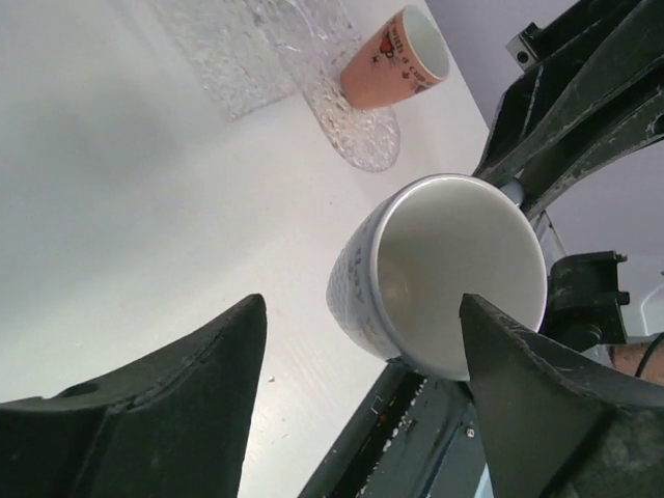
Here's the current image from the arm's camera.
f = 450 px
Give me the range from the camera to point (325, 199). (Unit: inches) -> 14.8 inches.
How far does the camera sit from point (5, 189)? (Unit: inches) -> 9.0 inches.
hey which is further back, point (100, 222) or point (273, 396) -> Point (273, 396).
